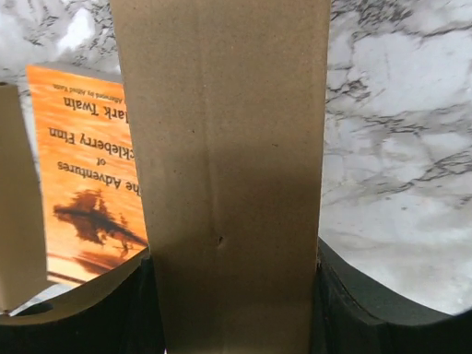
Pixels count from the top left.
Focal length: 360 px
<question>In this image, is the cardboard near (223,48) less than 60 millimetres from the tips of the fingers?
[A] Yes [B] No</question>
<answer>[B] No</answer>
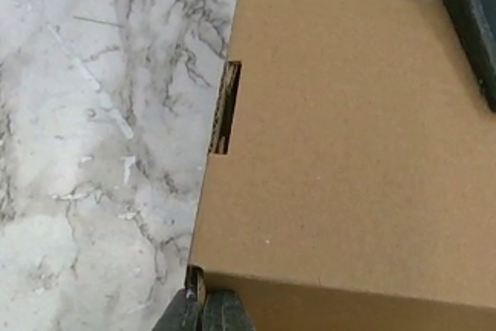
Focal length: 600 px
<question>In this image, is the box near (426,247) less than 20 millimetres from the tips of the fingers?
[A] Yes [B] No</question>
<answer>[B] No</answer>
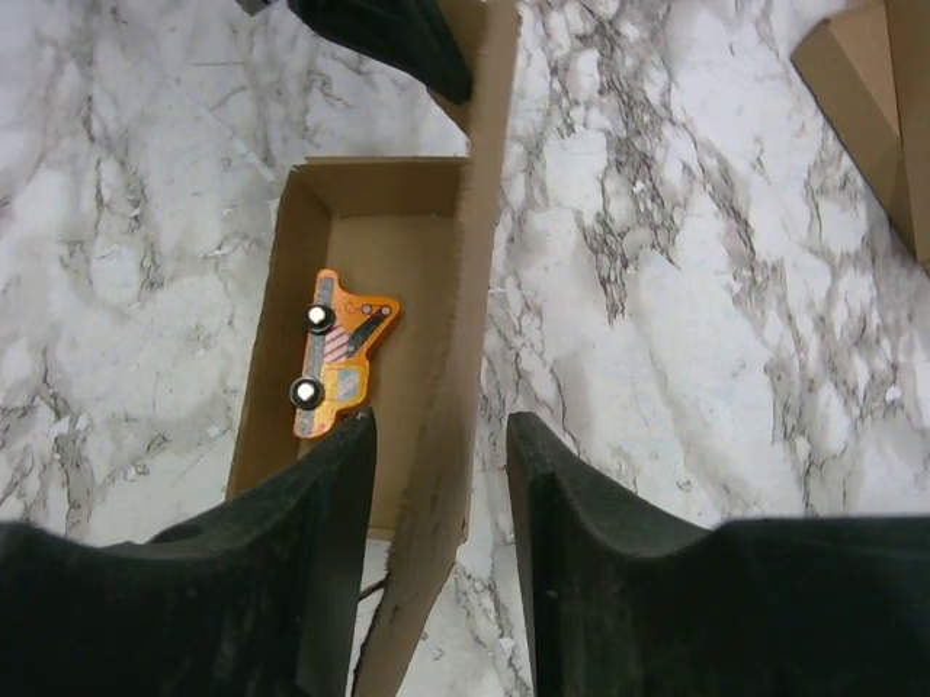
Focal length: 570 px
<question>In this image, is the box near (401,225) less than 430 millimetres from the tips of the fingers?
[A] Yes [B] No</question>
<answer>[A] Yes</answer>
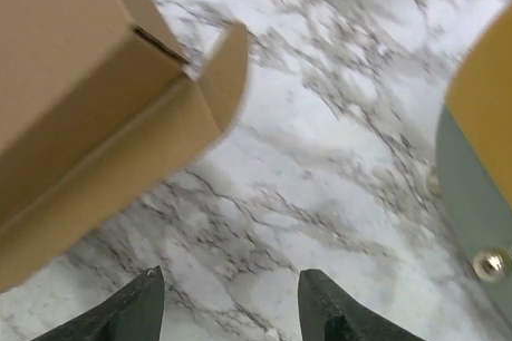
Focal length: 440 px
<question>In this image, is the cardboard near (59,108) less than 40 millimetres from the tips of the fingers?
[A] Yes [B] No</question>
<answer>[B] No</answer>
